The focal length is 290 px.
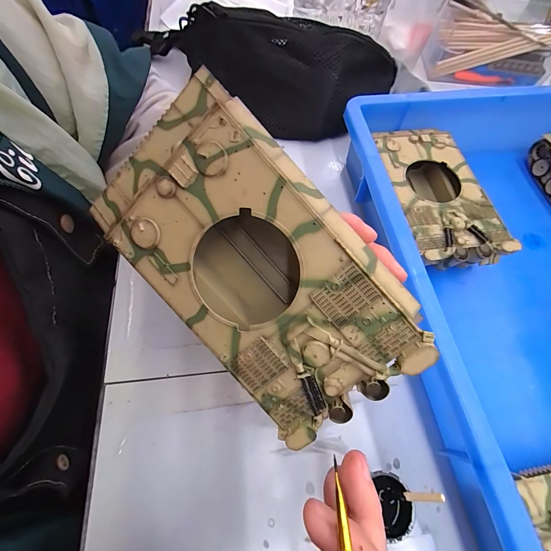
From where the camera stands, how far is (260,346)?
0.490 feet

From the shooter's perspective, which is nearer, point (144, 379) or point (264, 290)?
point (264, 290)

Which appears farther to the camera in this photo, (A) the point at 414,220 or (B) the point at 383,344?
(A) the point at 414,220

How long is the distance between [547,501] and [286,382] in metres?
0.20

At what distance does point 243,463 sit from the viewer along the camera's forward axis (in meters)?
0.23

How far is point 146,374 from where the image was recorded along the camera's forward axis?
0.821 ft

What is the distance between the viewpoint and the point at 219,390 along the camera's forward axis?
247 mm

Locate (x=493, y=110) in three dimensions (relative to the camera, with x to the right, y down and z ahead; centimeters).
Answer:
(25.8, -19.6, 34.3)

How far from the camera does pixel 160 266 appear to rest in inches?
5.85

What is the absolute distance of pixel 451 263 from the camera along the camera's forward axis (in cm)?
25.8

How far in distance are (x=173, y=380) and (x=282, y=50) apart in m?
0.38

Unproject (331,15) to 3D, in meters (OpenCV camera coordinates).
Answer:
(0.073, -0.340, 0.379)

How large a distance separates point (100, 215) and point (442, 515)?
318 mm

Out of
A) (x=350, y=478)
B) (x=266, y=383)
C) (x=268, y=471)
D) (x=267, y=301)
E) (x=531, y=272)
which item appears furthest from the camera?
(x=531, y=272)

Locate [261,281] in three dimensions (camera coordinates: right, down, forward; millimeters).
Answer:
(-9, 4, 180)

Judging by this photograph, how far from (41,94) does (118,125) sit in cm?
5.7

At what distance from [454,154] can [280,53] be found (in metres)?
0.23

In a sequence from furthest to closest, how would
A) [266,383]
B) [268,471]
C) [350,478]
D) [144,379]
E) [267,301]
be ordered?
1. [144,379]
2. [268,471]
3. [267,301]
4. [266,383]
5. [350,478]

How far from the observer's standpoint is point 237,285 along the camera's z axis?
0.595 feet

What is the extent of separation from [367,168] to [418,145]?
0.274 ft

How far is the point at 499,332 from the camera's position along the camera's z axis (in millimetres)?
283

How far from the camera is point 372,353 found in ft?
0.46

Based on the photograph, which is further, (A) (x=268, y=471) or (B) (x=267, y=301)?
(A) (x=268, y=471)
